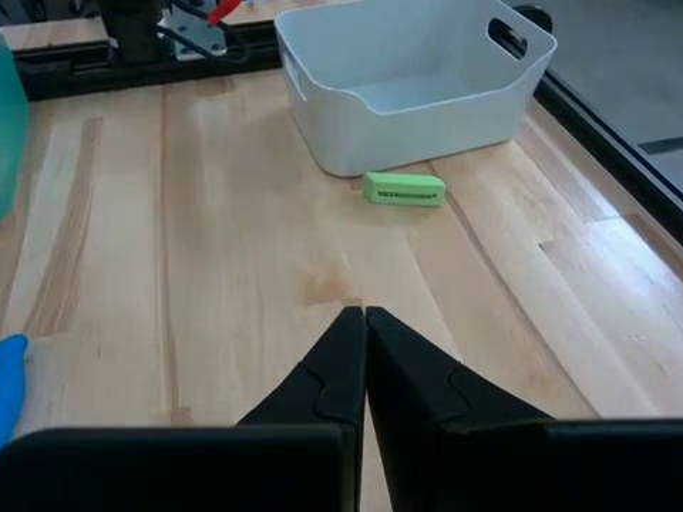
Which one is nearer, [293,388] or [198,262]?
[293,388]

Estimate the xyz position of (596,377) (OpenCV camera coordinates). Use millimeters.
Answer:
(143, 68, 262)

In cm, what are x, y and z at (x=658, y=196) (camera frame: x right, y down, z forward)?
(23.2, -4.3, 34.3)

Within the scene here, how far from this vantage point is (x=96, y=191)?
13.99 inches

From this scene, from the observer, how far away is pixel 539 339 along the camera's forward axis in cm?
27.8

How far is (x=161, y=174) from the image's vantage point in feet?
1.216

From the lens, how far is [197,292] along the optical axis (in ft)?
0.969

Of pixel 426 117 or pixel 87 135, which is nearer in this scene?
pixel 426 117

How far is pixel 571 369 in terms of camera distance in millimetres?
266

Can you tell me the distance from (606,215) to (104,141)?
0.415 metres

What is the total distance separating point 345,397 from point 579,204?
13.56 inches

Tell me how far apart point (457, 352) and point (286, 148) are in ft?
0.732

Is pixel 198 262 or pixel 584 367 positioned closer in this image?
pixel 584 367

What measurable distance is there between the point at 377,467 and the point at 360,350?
0.173m

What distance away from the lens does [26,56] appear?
1.484 feet

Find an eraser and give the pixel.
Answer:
(404, 188)

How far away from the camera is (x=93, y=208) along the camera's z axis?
34.3cm

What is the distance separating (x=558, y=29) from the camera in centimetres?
242.3
